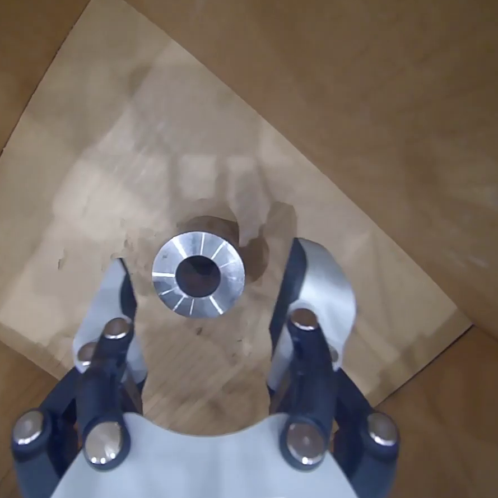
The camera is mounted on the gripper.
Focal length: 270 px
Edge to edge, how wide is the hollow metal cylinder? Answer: 1.5 in.
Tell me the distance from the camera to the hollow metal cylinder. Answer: 4.6 in.
